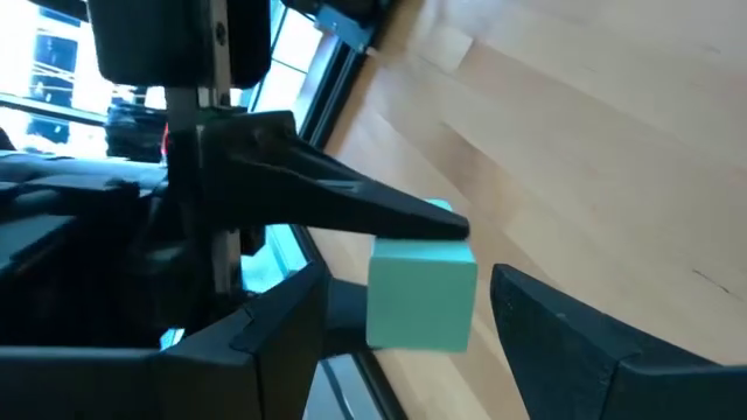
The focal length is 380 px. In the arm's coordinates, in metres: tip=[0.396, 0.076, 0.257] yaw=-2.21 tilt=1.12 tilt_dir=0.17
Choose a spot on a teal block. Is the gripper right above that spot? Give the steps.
Teal block: pixel (420, 295)
Spot straight below the gripper: (411, 279)
Offset right in the picture ≈ 0.005 m
Offset up in the picture ≈ -0.005 m
Picture right, in the arm's axes = (cos(yaw), sin(yaw)) = (cos(-2.21), sin(-2.21)) = (-0.597, -0.803)
Picture up, in the arm's axes = (-sin(yaw), cos(yaw)) = (0.803, -0.597)
Move = offset right · picture right + offset up · picture up = 0.005 · (-0.597, -0.803) + (-0.005) · (0.803, -0.597) = (-0.007, -0.001) m
Target = tip + move = (0.396, 0.076) + (-0.007, -0.001) = (0.389, 0.075) m
Distance to move = √((-0.007)² + (-0.001)²) = 0.007 m
Lined up (within 0.02 m)? 0.007 < 0.02, so yes
